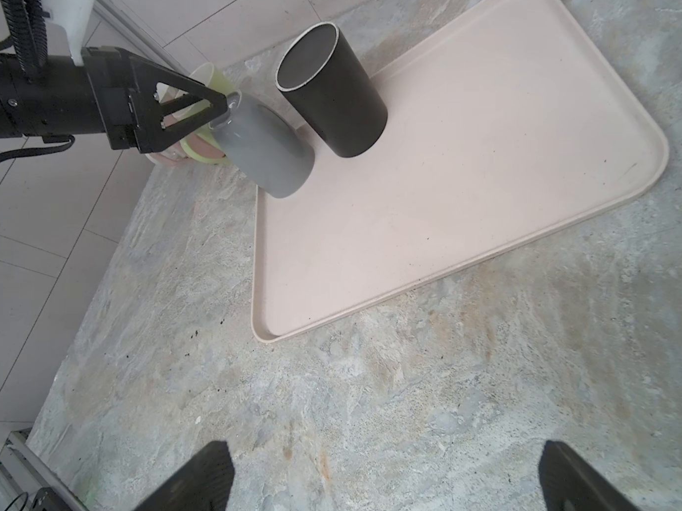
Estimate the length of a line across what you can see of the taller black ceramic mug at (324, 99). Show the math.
Physical size ≈ 7.5 cm
Edges: (303, 116), (363, 68)
Apparent size = √((363 − 303)² + (116 − 68)²) = 77 px
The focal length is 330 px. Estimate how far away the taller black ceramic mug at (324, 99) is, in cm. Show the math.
Depth = focal length × physical size ÷ apparent size = 330 × 7.5 ÷ 77 = 32.1 cm
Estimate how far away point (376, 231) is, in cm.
33.3
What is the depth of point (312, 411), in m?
0.30
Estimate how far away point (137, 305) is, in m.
0.53
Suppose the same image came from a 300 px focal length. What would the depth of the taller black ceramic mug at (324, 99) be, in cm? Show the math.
Depth = focal length × physical size ÷ apparent size = 300 × 7.5 ÷ 77 = 29.2 cm
